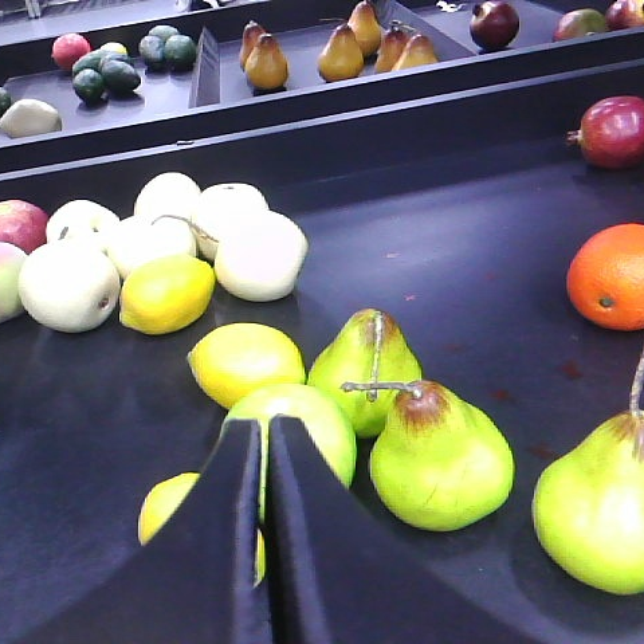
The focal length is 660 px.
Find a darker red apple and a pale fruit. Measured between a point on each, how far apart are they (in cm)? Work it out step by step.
Darker red apple: at (495, 23), depth ≈ 111.5 cm
Pale fruit: at (69, 281), depth ≈ 57.3 cm
Difference across the image ≈ 71.8 cm
Depth difference = 111.5 - 57.3 = 54.2 cm
Total distance = √(difference across the image² + depth difference²) = √(71.8² + 54.2²) = 90.0 cm
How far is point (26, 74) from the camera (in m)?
1.490
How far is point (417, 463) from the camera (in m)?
0.355
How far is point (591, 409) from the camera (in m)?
0.444
